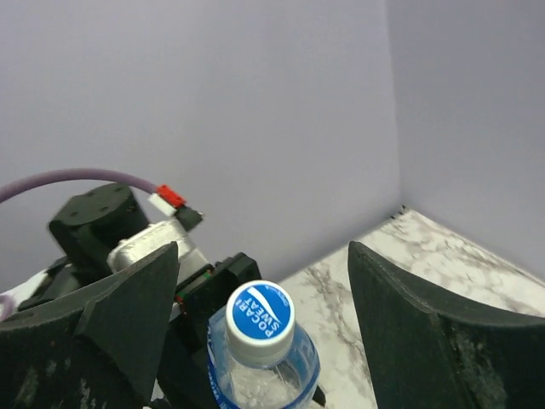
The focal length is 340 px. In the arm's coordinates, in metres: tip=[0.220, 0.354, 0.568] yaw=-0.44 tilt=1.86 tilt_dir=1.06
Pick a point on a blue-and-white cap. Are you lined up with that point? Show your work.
Blue-and-white cap: at (260, 313)
Where the gripper would land if lowered vertically: (289, 332)
Offset right in the picture: about -0.004 m
Offset up in the picture: about -0.022 m, ignoring height (the point only appears above the landing spot because of the viewpoint)
Picture right, in the arm's axes = (cos(yaw), sin(yaw)) = (cos(-0.44), sin(-0.44)) = (0.905, -0.426)
Picture up, in the arm's axes = (-sin(yaw), cos(yaw)) = (0.426, 0.905)
Move = offset right * picture right + offset up * picture up = -0.004 * (0.905, -0.426) + (-0.022) * (0.426, 0.905) = (-0.013, -0.018) m
Target = tip + move = (0.220, 0.354) + (-0.013, -0.018) = (0.207, 0.336) m
Length of the move = sqrt((-0.013)^2 + (-0.018)^2) = 0.022 m
Lined up (within 0.02 m)? 0.022 >= 0.02, so no
